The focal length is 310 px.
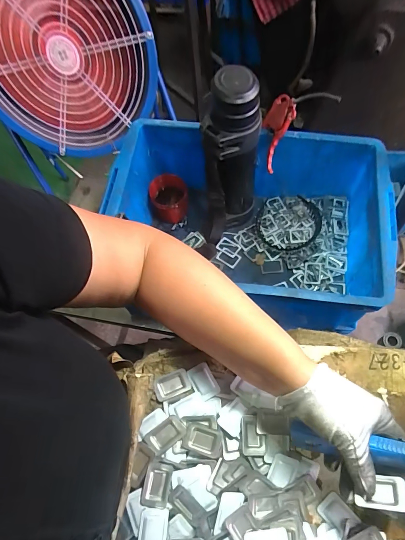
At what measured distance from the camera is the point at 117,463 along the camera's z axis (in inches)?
9.18

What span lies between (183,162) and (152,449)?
1.886 feet

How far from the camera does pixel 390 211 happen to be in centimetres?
53.5

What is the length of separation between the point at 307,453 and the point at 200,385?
0.14 m

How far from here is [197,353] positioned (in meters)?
0.34

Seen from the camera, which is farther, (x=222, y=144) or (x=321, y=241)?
(x=321, y=241)

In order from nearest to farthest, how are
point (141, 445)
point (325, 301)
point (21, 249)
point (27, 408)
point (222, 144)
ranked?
point (27, 408) < point (21, 249) < point (141, 445) < point (325, 301) < point (222, 144)

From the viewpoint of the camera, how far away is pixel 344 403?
0.22m

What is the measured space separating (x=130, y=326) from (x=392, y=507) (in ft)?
1.86

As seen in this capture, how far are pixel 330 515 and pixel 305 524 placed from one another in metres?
0.03

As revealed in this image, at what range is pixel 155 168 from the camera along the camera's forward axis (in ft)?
2.40

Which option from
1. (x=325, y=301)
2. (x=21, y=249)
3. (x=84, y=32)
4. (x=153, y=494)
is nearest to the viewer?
(x=21, y=249)

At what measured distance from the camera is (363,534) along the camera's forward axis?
0.746 feet

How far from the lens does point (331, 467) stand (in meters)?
0.23

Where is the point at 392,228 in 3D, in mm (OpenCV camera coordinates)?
(330, -64, 519)

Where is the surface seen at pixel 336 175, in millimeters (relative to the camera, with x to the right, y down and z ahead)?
(291, -187, 684)

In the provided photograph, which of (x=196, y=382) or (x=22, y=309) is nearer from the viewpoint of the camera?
(x=22, y=309)

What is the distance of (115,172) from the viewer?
64.0 centimetres

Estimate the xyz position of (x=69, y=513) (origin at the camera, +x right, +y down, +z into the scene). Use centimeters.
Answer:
(-9.1, 16.8, 19.0)

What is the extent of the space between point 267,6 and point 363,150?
892 millimetres

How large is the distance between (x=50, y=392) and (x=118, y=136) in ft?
3.08

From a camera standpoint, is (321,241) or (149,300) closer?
(149,300)

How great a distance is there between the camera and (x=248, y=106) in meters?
0.52
